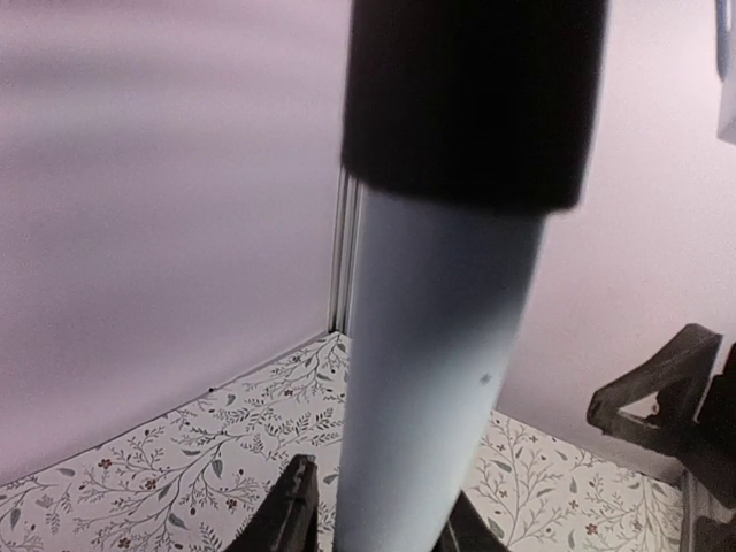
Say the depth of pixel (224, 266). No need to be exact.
roughly 55 cm
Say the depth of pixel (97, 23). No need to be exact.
roughly 29 cm
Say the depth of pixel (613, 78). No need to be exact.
roughly 42 cm
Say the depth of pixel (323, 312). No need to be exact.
roughly 78 cm
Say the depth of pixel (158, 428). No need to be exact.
roughly 47 cm
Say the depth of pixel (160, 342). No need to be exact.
roughly 49 cm
